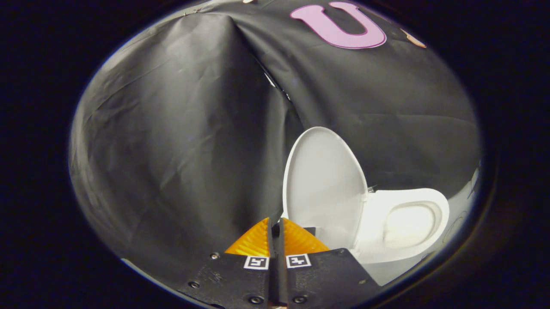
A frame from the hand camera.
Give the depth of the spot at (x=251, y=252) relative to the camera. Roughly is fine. 0.08 metres or so.
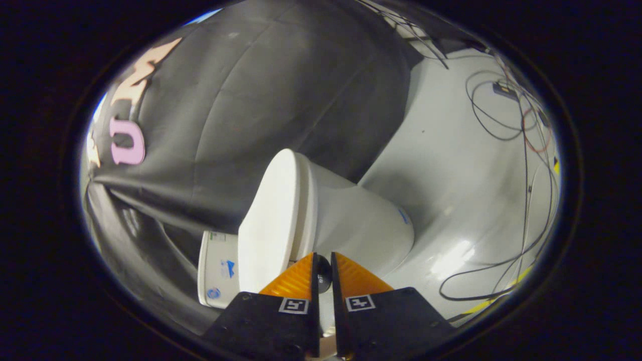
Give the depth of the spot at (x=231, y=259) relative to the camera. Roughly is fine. 0.33 metres or so.
